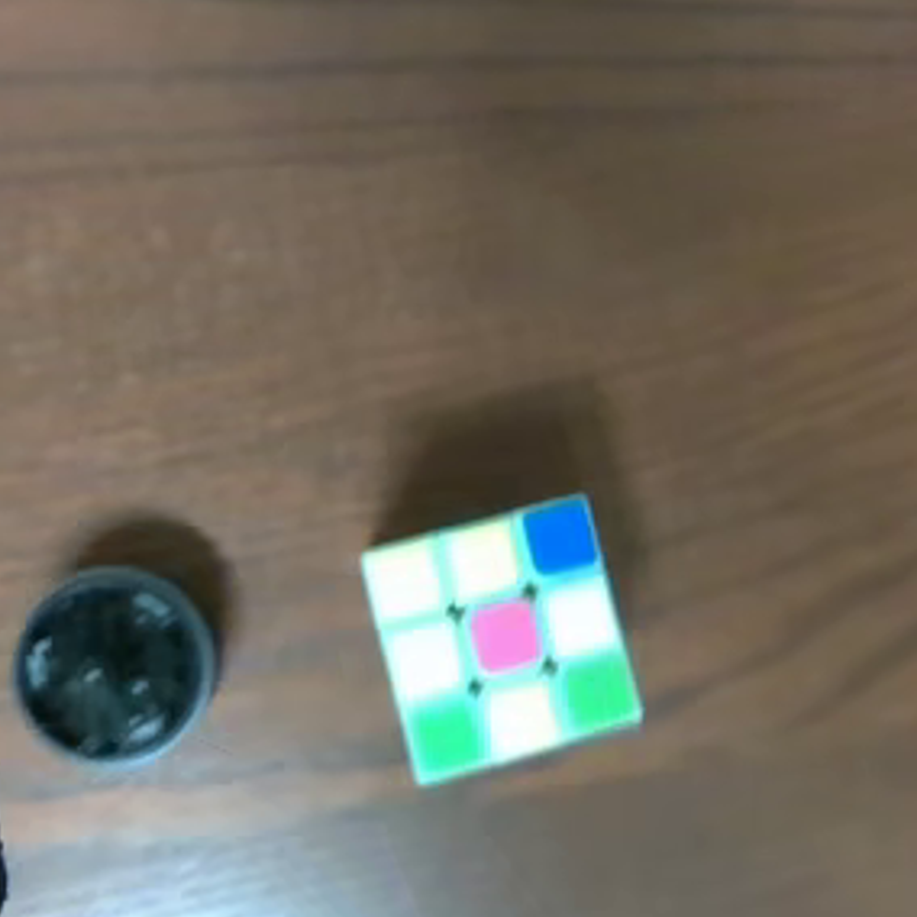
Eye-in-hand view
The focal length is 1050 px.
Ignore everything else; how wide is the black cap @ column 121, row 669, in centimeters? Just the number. 5.1
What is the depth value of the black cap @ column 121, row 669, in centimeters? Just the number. 27.3
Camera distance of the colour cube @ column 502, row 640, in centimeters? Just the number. 24.8
